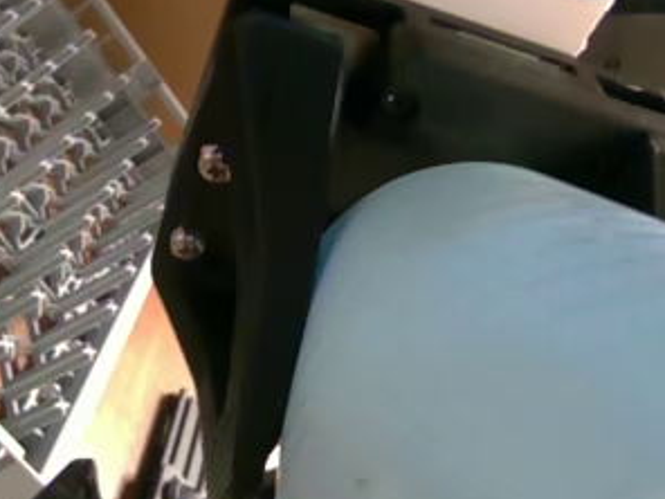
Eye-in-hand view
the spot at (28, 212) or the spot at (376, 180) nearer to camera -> The spot at (376, 180)
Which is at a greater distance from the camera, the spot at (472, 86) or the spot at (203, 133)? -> The spot at (472, 86)
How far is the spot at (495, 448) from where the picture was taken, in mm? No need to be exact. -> ~66 millimeters
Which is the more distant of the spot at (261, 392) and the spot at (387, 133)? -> The spot at (387, 133)
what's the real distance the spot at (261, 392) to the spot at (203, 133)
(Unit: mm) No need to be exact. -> ~43 millimeters
